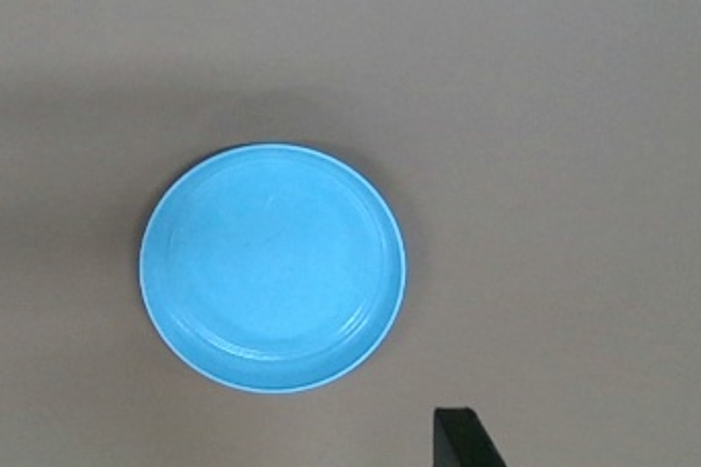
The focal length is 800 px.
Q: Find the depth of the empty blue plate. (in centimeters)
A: The depth is 61.2 centimeters.
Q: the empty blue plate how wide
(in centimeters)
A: 19.9 centimeters or so.
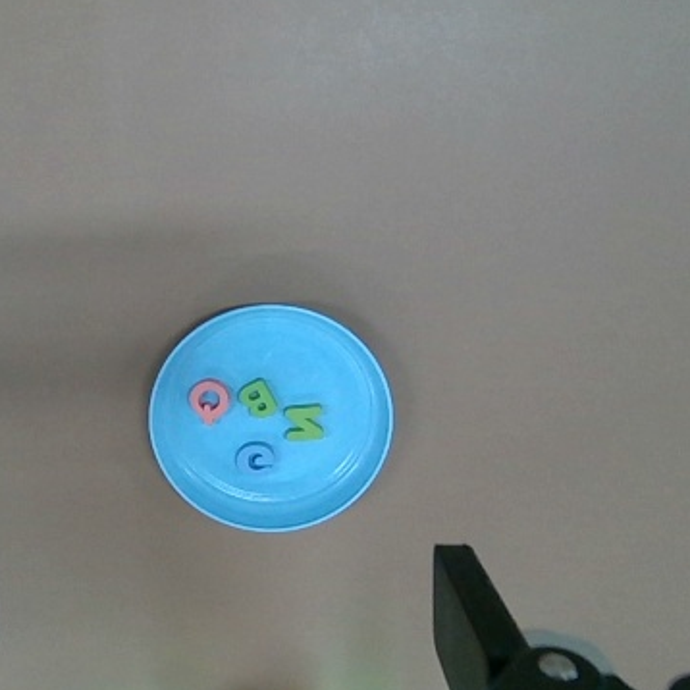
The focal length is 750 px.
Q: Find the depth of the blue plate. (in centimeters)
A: The depth is 63.3 centimeters.
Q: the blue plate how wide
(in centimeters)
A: 19.7 centimeters or so.
